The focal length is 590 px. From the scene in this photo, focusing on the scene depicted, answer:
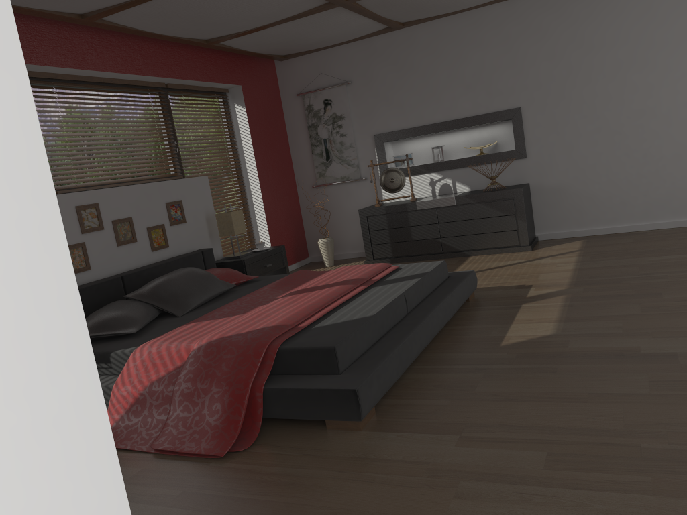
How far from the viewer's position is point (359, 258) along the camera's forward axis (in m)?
6.97

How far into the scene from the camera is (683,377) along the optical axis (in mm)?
2410

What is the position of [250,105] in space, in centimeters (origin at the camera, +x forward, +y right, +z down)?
(646, -101, -165)

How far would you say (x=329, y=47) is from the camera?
6.45 meters

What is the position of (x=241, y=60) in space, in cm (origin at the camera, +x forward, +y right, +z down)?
(639, -109, -212)

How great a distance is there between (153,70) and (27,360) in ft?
17.9

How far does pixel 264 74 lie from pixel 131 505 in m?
5.52

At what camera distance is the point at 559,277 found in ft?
14.6

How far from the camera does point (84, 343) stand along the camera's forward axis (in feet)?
0.69

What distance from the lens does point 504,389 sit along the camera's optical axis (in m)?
2.58

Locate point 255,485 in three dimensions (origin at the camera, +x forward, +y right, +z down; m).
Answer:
(2.12, -0.31, 0.81)

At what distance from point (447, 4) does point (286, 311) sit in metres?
3.48

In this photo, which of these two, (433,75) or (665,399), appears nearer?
(665,399)

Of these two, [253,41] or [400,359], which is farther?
[253,41]

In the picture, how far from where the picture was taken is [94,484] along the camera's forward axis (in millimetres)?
211

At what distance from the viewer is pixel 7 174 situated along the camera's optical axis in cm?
19

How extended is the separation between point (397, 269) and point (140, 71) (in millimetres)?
2795

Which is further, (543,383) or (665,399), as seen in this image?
(543,383)

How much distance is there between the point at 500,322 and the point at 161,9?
3.13 metres

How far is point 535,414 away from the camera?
231 centimetres

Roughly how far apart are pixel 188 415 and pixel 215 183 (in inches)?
150

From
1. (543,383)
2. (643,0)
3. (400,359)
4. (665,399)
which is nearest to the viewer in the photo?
(665,399)

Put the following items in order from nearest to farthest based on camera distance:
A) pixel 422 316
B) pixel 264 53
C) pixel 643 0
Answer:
pixel 422 316 → pixel 643 0 → pixel 264 53
